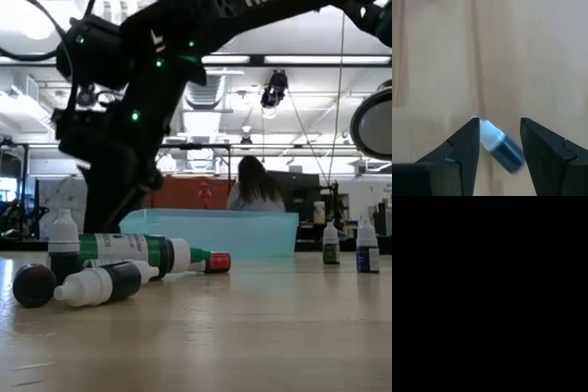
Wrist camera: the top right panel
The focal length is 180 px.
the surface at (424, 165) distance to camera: 0.035m
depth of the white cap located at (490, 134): 0.132m
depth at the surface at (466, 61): 0.141m
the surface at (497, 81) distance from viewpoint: 0.141m
